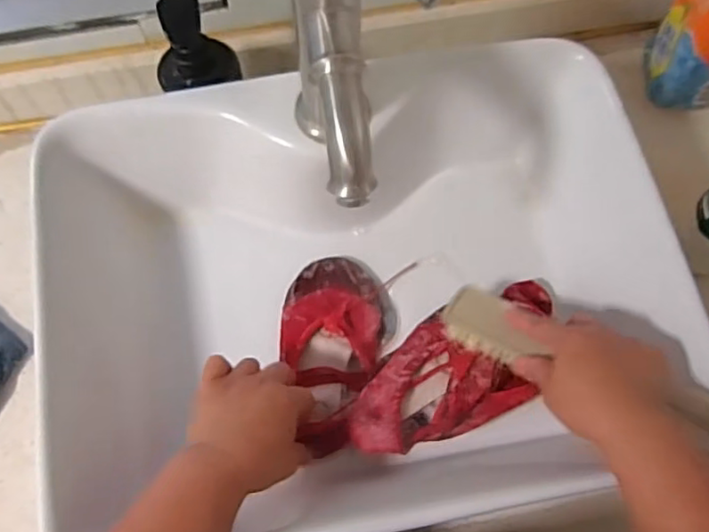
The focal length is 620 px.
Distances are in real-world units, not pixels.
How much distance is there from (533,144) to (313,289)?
9.68 inches

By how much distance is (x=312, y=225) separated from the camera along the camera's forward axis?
578mm

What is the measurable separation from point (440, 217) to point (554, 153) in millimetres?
116

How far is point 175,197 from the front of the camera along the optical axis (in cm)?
55.9

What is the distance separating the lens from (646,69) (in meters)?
0.670

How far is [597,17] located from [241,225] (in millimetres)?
461

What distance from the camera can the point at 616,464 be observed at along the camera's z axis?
373 mm

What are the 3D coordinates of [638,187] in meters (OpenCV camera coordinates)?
(0.226, -0.061, 0.498)

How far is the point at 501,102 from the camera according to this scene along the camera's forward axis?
575 mm

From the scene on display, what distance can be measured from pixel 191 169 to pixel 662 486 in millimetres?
436

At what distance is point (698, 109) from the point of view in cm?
66.7

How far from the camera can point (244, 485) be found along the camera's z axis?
39.3 centimetres

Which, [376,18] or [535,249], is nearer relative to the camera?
[535,249]

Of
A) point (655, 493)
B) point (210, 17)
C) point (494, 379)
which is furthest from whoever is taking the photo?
point (210, 17)

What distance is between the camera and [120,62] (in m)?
0.627

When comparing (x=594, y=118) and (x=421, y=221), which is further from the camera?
(x=421, y=221)

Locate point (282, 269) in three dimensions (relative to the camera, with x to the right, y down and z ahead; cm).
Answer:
(-6.4, 0.5, 56.8)

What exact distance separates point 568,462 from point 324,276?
0.840 feet

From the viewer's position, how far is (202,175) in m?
0.558

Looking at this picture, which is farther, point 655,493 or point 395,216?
point 395,216

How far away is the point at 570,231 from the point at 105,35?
46.1cm

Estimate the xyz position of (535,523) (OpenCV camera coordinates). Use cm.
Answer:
(15.0, 21.3, 49.2)

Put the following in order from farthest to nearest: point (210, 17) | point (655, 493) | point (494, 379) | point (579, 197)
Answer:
point (210, 17)
point (579, 197)
point (494, 379)
point (655, 493)
